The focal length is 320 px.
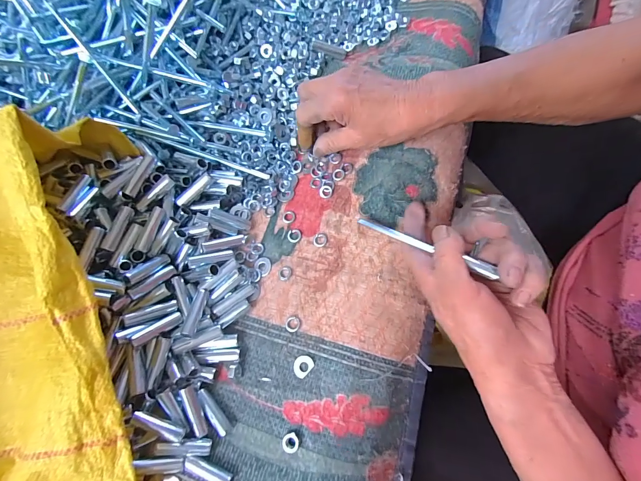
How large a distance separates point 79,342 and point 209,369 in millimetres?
103

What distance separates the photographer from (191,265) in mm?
300

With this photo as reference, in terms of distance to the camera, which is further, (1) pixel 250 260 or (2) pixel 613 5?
(2) pixel 613 5

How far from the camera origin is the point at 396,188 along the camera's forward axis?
315 mm

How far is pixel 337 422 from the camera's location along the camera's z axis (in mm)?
259

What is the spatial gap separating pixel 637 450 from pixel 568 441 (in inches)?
1.38

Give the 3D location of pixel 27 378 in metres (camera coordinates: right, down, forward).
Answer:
(-0.217, 0.102, 0.238)

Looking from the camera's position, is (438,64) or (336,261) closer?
(336,261)

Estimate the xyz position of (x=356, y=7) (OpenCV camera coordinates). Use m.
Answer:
(0.044, -0.281, 0.388)

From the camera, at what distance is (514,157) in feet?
1.475

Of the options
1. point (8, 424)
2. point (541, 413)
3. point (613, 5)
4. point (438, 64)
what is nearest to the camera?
point (541, 413)

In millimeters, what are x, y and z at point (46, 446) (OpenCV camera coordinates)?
(-184, 138, 215)

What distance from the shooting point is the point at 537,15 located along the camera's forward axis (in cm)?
54.2

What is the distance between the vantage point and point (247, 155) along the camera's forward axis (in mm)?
345

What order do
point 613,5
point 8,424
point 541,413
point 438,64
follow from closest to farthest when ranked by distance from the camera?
point 541,413, point 8,424, point 438,64, point 613,5

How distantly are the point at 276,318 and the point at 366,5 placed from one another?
1.248 ft

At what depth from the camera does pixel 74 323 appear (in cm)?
21.8

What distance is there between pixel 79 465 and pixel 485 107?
1.364ft

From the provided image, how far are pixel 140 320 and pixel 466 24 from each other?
46.1 centimetres

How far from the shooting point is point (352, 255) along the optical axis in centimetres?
30.5

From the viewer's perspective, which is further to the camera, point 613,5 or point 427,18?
point 613,5

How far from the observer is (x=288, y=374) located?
0.278 meters

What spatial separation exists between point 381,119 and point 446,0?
0.220 meters
